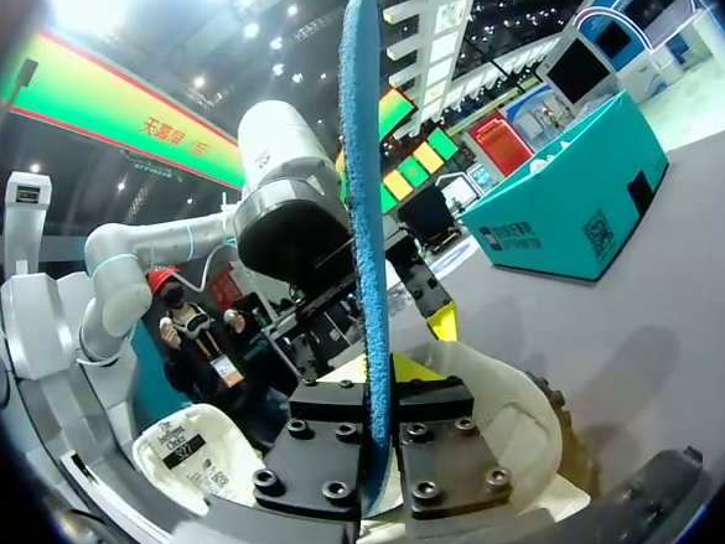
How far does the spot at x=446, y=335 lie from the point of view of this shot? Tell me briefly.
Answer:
Roughly 15.0 centimetres.
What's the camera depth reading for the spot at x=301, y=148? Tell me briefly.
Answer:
That's 23.1 centimetres.
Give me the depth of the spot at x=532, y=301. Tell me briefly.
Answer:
Close to 29.8 centimetres.
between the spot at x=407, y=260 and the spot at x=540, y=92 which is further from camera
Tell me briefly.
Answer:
It's the spot at x=540, y=92.
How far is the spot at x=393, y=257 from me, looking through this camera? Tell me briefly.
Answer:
That's 18.3 centimetres.
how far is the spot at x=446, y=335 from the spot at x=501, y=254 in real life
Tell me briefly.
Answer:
Just about 38.8 centimetres.
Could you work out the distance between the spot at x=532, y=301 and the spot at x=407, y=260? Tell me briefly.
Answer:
About 23.4 centimetres apart.
